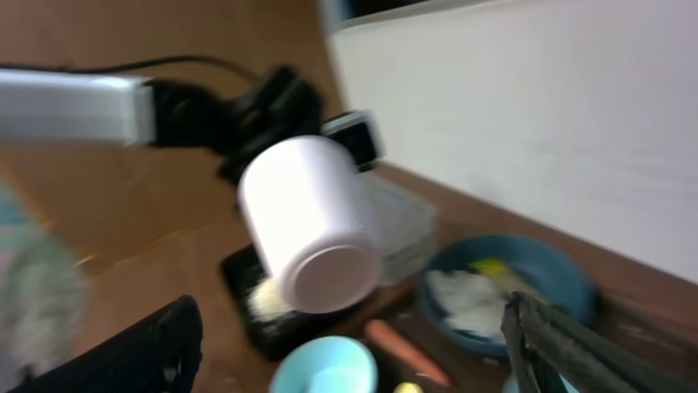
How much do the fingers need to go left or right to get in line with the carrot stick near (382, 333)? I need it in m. 0.05 metres right
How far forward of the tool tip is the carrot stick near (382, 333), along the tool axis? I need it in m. ~0.27 metres
